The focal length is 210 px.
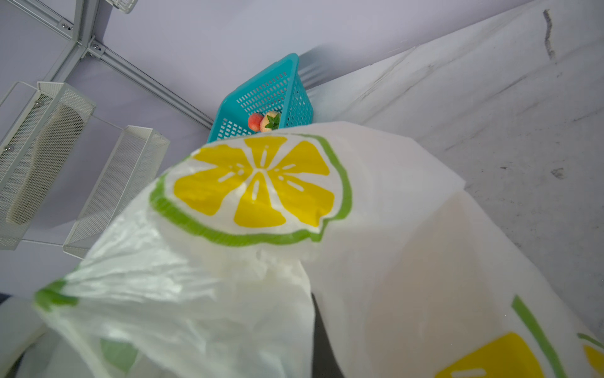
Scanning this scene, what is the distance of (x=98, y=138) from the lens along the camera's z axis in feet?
1.924

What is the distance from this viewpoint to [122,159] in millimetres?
602

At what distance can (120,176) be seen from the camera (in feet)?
1.957

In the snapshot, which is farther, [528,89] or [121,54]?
[121,54]

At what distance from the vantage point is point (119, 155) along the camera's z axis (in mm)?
600

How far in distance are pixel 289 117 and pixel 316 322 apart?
31.4 cm

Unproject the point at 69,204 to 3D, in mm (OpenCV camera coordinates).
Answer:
(-587, 52, 543)

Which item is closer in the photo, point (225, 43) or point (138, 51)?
point (225, 43)

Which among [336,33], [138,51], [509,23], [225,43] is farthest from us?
[138,51]

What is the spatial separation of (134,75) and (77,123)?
0.808 ft

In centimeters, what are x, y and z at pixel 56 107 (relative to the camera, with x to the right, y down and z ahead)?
(-49.5, -14.4, 43.2)

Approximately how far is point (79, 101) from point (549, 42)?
0.803m

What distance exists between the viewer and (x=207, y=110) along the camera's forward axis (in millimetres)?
762

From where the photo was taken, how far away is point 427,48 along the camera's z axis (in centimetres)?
33.3

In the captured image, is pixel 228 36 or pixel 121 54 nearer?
pixel 228 36

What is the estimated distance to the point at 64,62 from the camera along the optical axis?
0.537 meters

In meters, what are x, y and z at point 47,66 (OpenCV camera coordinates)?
(-0.624, -0.269, 0.525)

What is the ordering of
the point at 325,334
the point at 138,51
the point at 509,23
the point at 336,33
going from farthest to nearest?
the point at 138,51
the point at 336,33
the point at 509,23
the point at 325,334

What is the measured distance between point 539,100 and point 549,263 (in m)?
0.160

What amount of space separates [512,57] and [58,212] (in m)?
0.925

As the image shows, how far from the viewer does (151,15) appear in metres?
0.459

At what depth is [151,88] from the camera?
67.5 centimetres

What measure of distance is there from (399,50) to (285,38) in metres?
0.219
